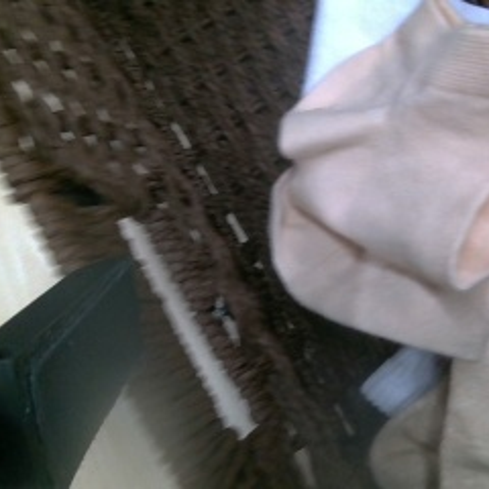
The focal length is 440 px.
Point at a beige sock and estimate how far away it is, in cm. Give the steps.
Location: (432, 137)
Edge pixels: (340, 321), (486, 27)
Size in pixels = √((486 − 340)² + (321 − 27)²) = 328 px
Real size ≈ 10.5 cm
Distance from the camera = focal length × real size / size in pixels = 440 × 10.5 / 328 = 14.1 cm
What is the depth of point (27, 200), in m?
0.102
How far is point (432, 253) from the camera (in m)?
0.140
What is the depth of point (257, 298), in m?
0.201
